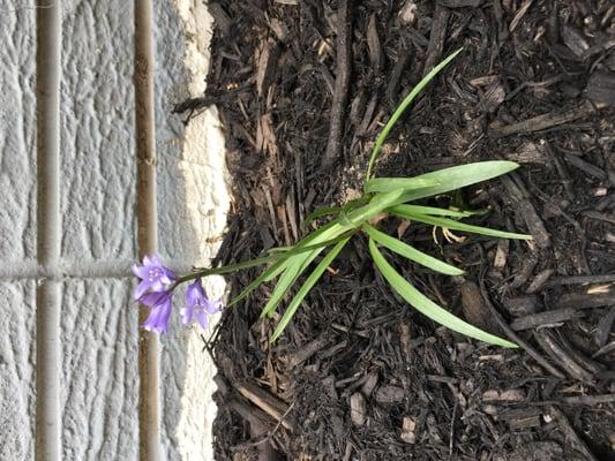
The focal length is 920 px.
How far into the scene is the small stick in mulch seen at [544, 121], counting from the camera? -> 522 mm.
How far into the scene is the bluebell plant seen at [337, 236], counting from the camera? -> 566 mm.
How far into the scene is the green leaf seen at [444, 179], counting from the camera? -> 527 mm.
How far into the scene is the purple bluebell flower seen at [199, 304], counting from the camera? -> 570 mm.
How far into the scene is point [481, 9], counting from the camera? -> 544 mm.
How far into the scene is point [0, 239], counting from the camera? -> 592 mm.
